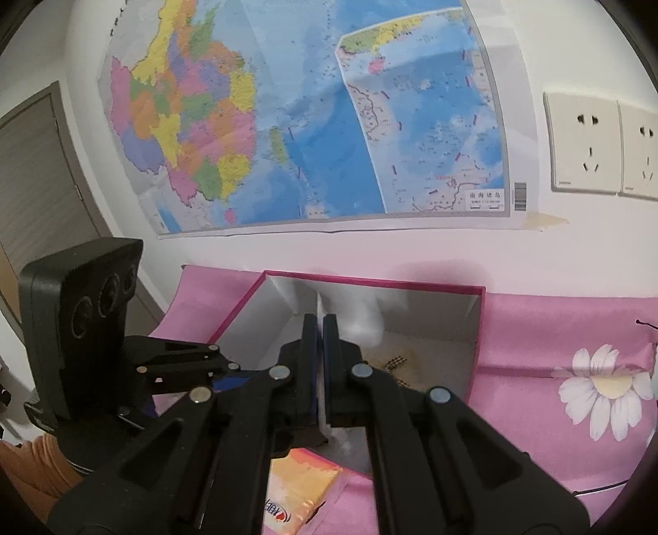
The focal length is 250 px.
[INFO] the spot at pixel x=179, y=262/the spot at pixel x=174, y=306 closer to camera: spot at pixel x=174, y=306
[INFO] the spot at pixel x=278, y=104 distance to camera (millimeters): 242
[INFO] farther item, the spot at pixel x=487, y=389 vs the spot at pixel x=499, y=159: spot at pixel x=487, y=389
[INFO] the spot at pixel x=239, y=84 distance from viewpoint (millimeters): 245
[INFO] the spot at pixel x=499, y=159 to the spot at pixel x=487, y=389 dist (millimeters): 226
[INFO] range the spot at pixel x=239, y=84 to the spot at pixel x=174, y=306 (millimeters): 574
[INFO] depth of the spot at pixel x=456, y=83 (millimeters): 147
